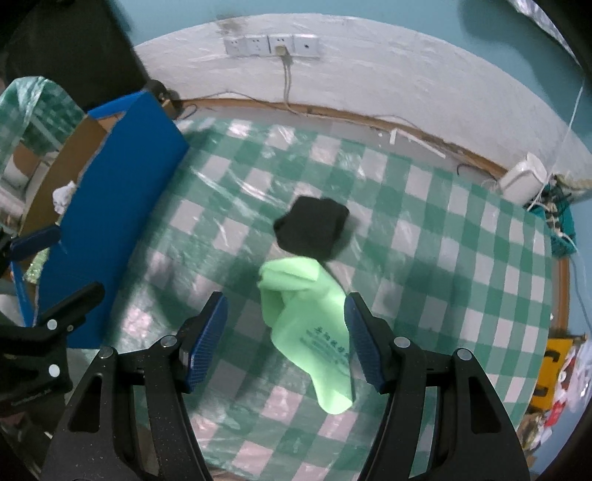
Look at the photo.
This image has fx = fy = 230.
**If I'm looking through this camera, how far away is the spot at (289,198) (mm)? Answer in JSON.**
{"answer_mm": 250}

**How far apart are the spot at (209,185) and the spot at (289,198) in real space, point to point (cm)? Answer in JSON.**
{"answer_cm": 9.7}

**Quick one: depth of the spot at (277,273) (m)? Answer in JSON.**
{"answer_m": 0.215}

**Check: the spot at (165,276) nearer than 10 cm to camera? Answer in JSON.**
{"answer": false}

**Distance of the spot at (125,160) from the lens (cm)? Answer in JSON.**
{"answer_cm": 18.9}

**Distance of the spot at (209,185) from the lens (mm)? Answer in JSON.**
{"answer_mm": 257}

